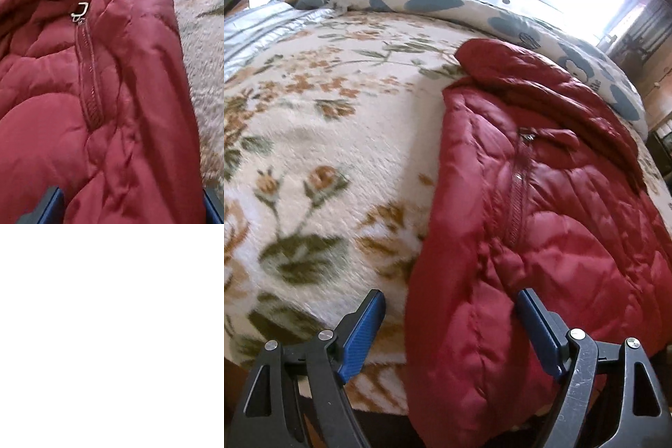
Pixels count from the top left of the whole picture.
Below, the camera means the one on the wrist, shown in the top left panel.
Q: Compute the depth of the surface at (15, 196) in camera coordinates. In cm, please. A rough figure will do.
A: 13
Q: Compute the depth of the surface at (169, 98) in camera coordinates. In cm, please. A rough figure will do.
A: 10
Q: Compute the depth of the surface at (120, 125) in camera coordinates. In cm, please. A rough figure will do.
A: 12
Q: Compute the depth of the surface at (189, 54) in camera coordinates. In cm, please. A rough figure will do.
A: 16
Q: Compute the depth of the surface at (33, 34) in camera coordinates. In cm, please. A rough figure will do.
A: 25
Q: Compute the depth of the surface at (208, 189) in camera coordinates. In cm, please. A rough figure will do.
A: 10
